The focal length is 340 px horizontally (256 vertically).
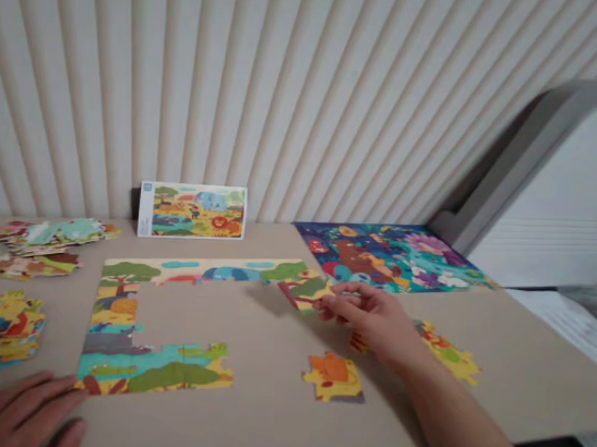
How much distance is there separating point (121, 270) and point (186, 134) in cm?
91.7

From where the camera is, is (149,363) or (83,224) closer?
(149,363)

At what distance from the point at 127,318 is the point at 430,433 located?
0.335 m

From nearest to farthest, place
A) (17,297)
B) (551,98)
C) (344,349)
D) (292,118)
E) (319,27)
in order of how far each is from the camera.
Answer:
1. (17,297)
2. (344,349)
3. (551,98)
4. (319,27)
5. (292,118)

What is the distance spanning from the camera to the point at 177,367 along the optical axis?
1.135 ft

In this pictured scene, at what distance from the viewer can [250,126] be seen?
1179 mm

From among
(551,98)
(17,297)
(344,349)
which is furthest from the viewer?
(551,98)

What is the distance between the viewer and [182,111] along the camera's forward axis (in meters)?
1.102

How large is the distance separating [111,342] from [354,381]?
26.9cm

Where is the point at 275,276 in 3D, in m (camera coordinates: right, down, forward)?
(-0.039, 0.104, 0.518)

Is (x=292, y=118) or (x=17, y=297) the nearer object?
(x=17, y=297)

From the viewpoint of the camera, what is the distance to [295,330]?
439 mm

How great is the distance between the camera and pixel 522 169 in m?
0.646

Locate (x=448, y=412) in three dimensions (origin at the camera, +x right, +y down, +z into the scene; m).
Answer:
(0.130, 0.227, 0.357)

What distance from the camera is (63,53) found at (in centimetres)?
91.7

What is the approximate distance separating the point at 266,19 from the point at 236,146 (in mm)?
518

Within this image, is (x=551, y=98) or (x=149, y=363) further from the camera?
(x=551, y=98)

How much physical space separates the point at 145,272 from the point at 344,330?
10.98 inches

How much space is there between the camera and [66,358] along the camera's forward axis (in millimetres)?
315

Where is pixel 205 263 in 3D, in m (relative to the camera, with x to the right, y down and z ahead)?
(-0.145, 0.080, 0.504)

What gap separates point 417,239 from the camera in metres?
0.729

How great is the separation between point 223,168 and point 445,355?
105.4 centimetres

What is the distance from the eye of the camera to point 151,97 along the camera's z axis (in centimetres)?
105.6
